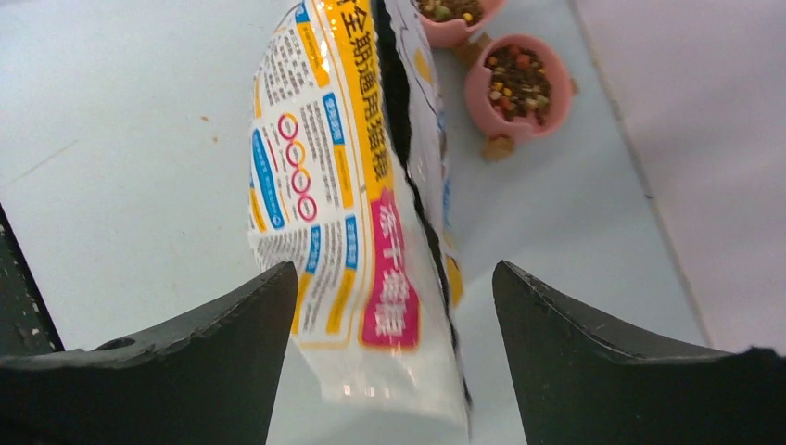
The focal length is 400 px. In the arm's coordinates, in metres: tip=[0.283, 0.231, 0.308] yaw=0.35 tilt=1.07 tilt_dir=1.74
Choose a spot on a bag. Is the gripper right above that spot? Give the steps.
Bag: pixel (348, 209)
Going straight down, the gripper lands at: (348, 275)
Gap right in the picture ≈ 0.000 m
Gap up in the picture ≈ 0.040 m
Picture right, in the arm's axes = (cos(yaw), sin(yaw)) = (cos(0.35), sin(0.35)) = (0.939, 0.343)
Picture up, in the arm's axes = (-sin(yaw), cos(yaw)) = (-0.343, 0.939)
Move = gap right × picture right + gap up × picture up = 0.000 × (0.939, 0.343) + 0.040 × (-0.343, 0.939) = (-0.014, 0.038) m
Target = tip + move = (0.283, 0.231) + (-0.014, 0.038) = (0.269, 0.269) m
Length of the move = √((-0.014)² + 0.038²) = 0.040 m
Lined up (within 0.02 m)? 0.040 ≥ 0.02, so no
